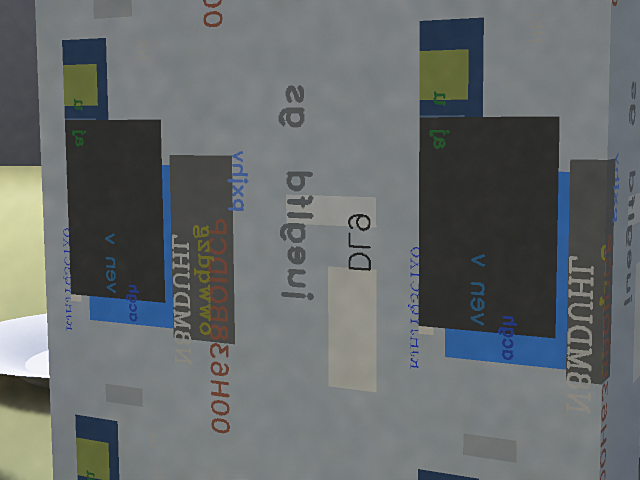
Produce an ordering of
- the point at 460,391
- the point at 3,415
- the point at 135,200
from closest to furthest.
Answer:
the point at 460,391 < the point at 135,200 < the point at 3,415

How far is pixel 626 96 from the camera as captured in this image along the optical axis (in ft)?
0.95

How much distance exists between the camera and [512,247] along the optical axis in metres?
0.28

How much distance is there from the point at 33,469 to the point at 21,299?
1.298 ft

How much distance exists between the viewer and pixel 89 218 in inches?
13.89

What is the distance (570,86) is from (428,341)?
0.270 ft

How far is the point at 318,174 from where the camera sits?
310 millimetres

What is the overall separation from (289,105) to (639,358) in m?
0.14

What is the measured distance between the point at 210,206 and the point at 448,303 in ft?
0.28

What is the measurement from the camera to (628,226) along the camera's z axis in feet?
0.98

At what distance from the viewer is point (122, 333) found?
351 millimetres

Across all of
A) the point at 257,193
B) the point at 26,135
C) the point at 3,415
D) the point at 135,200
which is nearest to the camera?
the point at 257,193

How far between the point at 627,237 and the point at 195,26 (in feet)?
0.48

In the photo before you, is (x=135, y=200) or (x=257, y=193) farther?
(x=135, y=200)

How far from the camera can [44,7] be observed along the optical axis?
35.2cm

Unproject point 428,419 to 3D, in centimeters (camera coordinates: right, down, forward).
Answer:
(3.2, 5.2, 30.2)

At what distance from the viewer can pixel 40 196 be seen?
183.1cm

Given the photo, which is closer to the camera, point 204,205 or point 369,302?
point 369,302

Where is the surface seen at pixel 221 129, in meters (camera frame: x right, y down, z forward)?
(-0.031, -0.035, 0.325)

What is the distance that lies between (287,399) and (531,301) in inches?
3.36

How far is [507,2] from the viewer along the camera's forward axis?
0.914 ft

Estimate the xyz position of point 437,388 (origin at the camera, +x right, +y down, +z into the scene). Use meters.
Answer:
(0.034, 0.043, 0.300)
